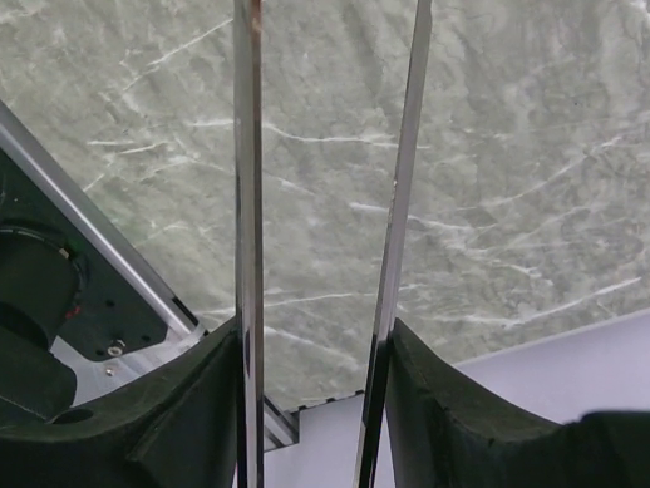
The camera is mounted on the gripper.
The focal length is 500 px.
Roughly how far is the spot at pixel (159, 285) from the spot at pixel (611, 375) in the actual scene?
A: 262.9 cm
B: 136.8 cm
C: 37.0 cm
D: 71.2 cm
C
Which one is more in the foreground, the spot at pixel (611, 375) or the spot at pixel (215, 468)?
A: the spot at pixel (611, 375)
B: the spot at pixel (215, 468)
B
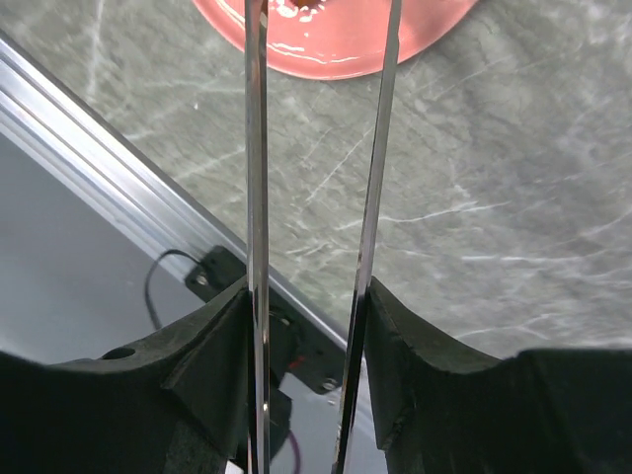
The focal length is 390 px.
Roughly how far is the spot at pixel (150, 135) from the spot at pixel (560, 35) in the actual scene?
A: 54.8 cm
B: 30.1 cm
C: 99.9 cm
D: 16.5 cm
B
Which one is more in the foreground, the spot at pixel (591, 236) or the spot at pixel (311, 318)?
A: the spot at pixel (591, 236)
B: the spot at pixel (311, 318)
A
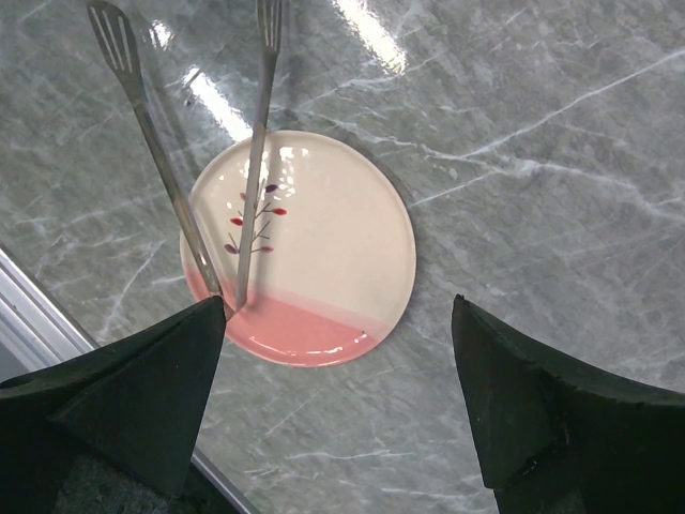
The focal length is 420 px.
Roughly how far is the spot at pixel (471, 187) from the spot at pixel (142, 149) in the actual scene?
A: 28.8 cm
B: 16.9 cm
A
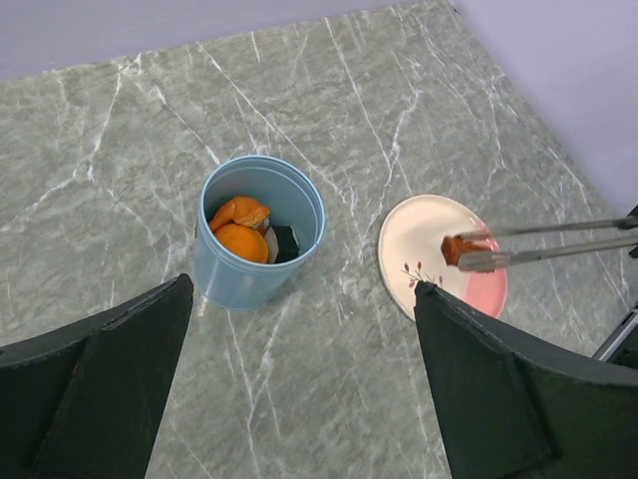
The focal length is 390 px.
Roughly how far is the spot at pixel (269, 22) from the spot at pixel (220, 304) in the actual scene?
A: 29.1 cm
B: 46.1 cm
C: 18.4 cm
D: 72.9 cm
B
